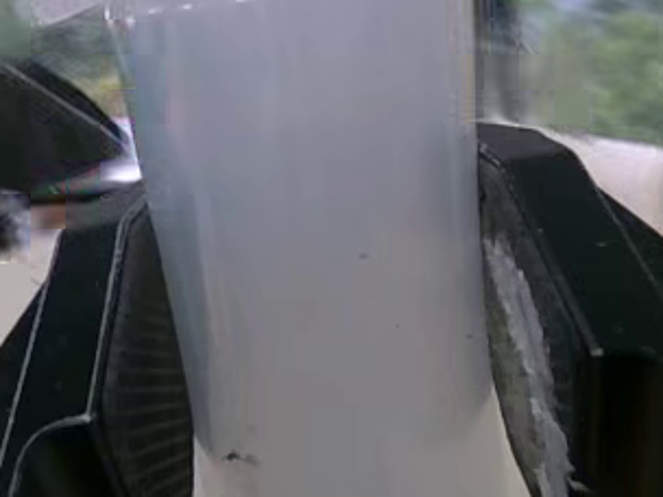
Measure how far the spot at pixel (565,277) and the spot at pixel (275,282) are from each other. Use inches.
1

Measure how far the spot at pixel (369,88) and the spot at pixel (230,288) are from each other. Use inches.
1

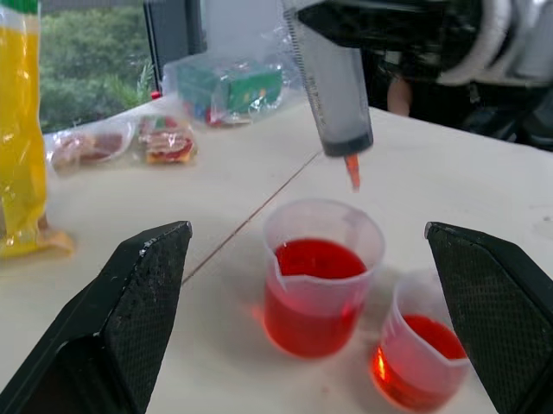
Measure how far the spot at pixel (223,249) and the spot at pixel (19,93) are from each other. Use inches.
10

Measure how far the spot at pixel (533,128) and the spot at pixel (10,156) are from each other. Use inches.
46

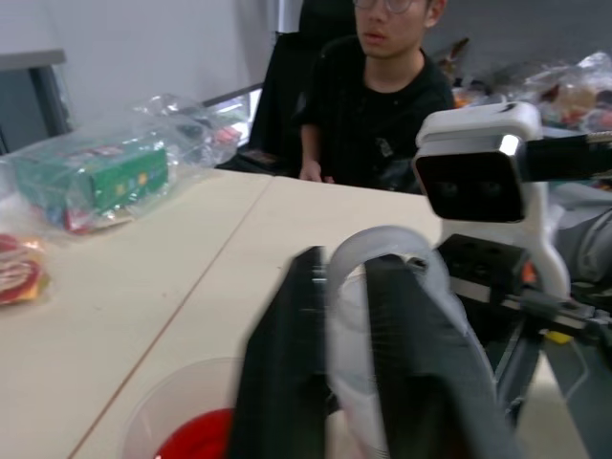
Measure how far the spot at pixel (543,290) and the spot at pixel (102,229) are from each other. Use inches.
20

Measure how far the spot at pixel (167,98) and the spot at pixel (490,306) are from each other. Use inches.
27

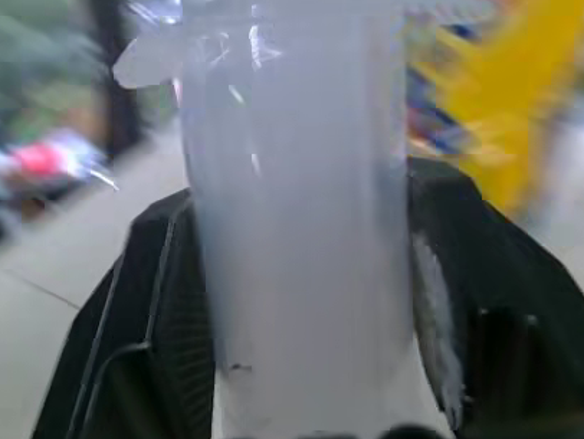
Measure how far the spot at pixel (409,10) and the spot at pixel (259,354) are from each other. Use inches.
2

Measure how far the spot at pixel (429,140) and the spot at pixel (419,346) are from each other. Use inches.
12

